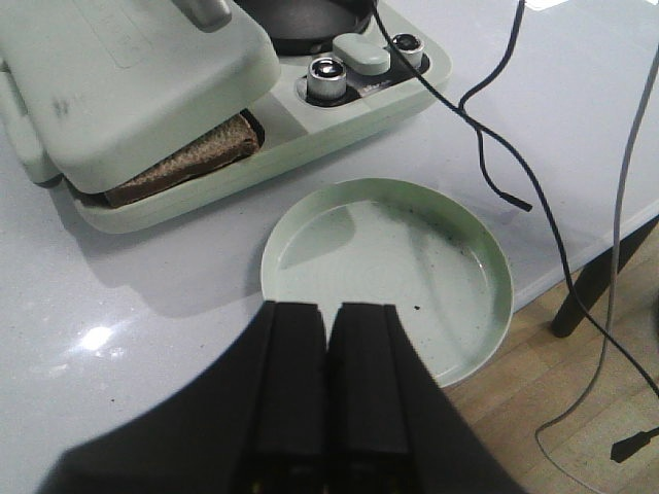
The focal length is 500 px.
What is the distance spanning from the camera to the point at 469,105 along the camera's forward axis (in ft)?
1.71

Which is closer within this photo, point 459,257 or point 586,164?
point 459,257

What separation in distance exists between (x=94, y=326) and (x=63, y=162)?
11.7cm

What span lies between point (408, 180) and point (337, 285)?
13.3 centimetres

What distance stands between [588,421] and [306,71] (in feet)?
3.44

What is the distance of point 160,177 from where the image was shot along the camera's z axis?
1.127ft

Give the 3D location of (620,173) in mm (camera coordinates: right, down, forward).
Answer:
(268, -47, 471)

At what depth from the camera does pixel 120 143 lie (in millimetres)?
317

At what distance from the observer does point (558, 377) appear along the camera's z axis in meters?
1.17

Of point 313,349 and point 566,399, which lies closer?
point 313,349

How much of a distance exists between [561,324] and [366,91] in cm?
100.9

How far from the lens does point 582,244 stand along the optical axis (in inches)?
16.47

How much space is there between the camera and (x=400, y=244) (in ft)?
1.32

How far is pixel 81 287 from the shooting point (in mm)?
372

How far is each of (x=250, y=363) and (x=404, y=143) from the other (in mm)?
417

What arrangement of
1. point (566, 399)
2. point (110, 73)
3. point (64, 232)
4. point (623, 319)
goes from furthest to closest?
point (623, 319)
point (566, 399)
point (64, 232)
point (110, 73)

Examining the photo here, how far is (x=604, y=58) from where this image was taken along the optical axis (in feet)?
1.91

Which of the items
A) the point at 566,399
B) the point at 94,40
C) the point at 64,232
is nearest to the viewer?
the point at 94,40

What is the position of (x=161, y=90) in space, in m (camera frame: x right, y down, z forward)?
(-0.109, -0.087, 0.328)

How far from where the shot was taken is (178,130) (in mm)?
332

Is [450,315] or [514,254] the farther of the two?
[514,254]

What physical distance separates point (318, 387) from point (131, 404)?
0.28 metres

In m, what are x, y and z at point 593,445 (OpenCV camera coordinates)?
(0.559, 0.469, 1.080)
